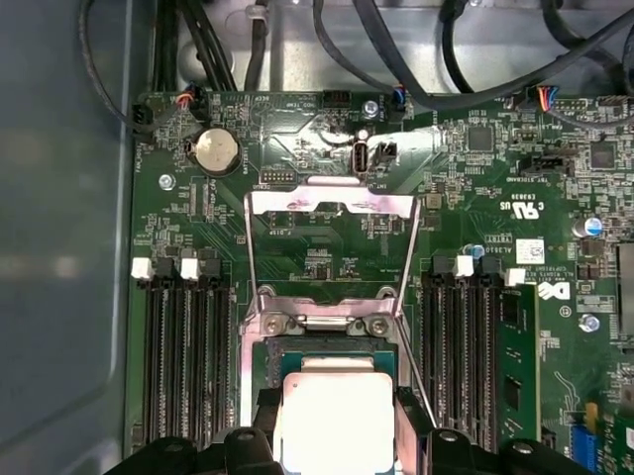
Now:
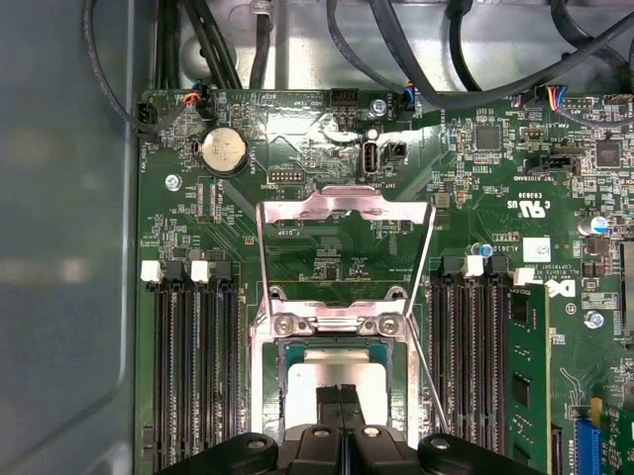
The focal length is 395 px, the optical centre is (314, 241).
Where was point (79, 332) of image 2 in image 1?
[68, 326]
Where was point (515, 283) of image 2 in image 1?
[506, 284]
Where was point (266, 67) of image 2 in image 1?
[262, 70]
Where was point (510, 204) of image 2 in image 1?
[503, 205]
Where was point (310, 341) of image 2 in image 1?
[300, 341]
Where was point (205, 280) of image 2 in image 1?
[195, 278]
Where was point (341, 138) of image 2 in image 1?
[333, 139]
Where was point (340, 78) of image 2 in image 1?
[333, 81]
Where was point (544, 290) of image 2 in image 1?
[533, 290]
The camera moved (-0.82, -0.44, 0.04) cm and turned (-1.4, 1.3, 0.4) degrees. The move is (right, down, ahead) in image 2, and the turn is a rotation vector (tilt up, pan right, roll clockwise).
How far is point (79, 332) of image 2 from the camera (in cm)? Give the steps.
In image 1: (68, 326)
Lens distortion: small
Without the rotation = (68, 326) rotated by (1.4, -1.3, -0.4) degrees = (57, 319)
Disparity in x = 57 - 79 = -22 px
Pixels from centre = 57 - 314 = -257 px
Depth = (focal length × move right - pixels from centre × move ahead) / disparity = (395 × (-0.82) - (-257) × 0.04) / (-22) = (-323.9 - (-10.28)) / (-22) = -313.62 / (-22) = 14.3 cm
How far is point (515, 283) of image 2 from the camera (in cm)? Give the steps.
In image 1: (506, 284)
Lens distortion: small
Without the rotation = (506, 284) rotated by (1.4, -1.3, -0.4) degrees = (495, 273)
Disparity in x = 495 - 515 = -20 px
Pixels from centre = 495 - 314 = 181 px
Depth = (focal length × move right - pixels from centre × move ahead) / disparity = (395 × (-0.82) - 181 × 0.04) / (-20) = (-323.9 - 7.24) / (-20) = -331.14 / (-20) = 16.6 cm
